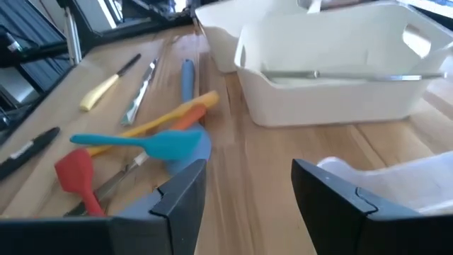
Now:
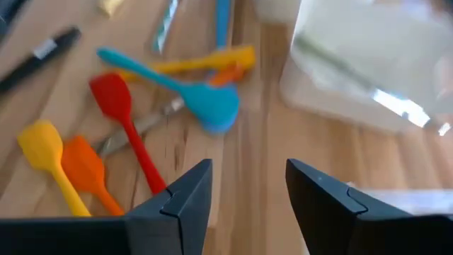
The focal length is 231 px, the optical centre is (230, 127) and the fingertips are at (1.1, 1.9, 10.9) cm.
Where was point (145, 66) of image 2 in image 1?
[112, 136]
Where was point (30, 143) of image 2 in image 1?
out of view
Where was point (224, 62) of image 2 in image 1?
[186, 109]
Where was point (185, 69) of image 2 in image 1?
[152, 127]
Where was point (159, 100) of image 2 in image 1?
[126, 163]
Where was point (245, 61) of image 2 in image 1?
[208, 103]
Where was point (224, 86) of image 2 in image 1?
[188, 129]
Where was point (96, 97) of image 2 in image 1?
[59, 177]
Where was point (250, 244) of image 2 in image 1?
out of view
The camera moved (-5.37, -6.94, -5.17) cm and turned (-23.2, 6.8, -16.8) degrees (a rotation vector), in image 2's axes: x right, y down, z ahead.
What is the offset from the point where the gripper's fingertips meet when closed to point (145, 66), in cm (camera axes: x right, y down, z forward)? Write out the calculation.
Same point in image 1: (112, 136)
Lens distortion: small
Without the rotation = (112, 136) rotated by (23.2, -6.8, 16.8) degrees = (78, -11)
Parallax in y = -11 - 66 = -77 px
Pixels from centre = -11 - 127 = -138 px
Depth = (focal length * move down - pixels from centre * move ahead) / parallax = (231 * (-6.94) - (-138) * (-5.17)) / (-77) = (-1603.14 - 713.46) / (-77) = -2316.6 / (-77) = 30.1 cm
Right of the camera ≈ -11.2 cm
Down from the camera ≈ -7.9 cm
Offset = (right, down, depth) - fingertips = (-11.2, -7.9, 30.1) - (1.1, 1.9, 10.9) = (-12.3, -9.8, 19.2) cm
Would closing now pinch that exact spot? no
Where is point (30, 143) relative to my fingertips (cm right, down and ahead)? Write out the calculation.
Same point in image 1: out of view, so can't triangulate
Estimated depth ≈ 24.9 cm
Right of the camera ≈ -22.0 cm
Down from the camera ≈ 1.8 cm
Offset = (right, down, depth) - fingertips = (-22.0, 1.8, 24.9) - (1.1, 1.9, 10.9) = (-23.1, -0.1, 14.0) cm
Would closing now pinch that exact spot? no
